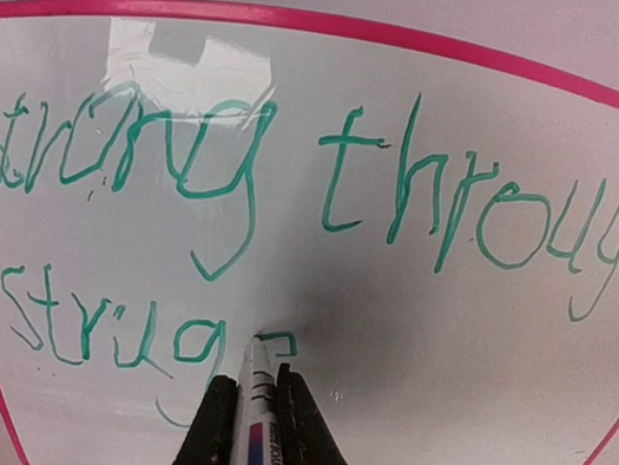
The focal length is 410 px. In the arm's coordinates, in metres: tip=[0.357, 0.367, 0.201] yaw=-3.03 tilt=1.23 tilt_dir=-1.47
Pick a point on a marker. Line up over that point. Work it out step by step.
Marker: at (256, 446)
Where the gripper would land: (263, 390)
Error right in the image ≈ -0.003 m
Error up in the image ≈ -0.018 m
Image right, in the arm's axes = (cos(yaw), sin(yaw)) = (cos(-3.03), sin(-3.03)) = (-0.994, -0.111)
Image up, in the arm's axes = (-sin(yaw), cos(yaw)) = (0.111, -0.994)
Move = error right × image right + error up × image up = -0.003 × (-0.994, -0.111) + (-0.018) × (0.111, -0.994) = (0.001, 0.018) m
Target = tip + move = (0.357, 0.367) + (0.001, 0.018) = (0.358, 0.385) m
Distance to move = √(0.001² + 0.018²) = 0.018 m
Lined up before the move (within 0.02 m)? 0.018 < 0.02, so yes
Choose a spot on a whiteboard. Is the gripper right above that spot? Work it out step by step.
Whiteboard: at (188, 177)
Where the gripper would land: (263, 390)
Error right in the image ≈ -0.023 m
Error up in the image ≈ 0.061 m
Image right, in the arm's axes = (cos(yaw), sin(yaw)) = (cos(-3.03), sin(-3.03)) = (-0.994, -0.111)
Image up, in the arm's axes = (-sin(yaw), cos(yaw)) = (0.111, -0.994)
Move = error right × image right + error up × image up = -0.023 × (-0.994, -0.111) + 0.061 × (0.111, -0.994) = (0.030, -0.058) m
Target = tip + move = (0.357, 0.367) + (0.030, -0.058) = (0.387, 0.309) m
Distance to move = √(0.030² + (-0.058)²) = 0.065 m
Lined up (within 0.02 m)? 0.065 ≥ 0.02, so no
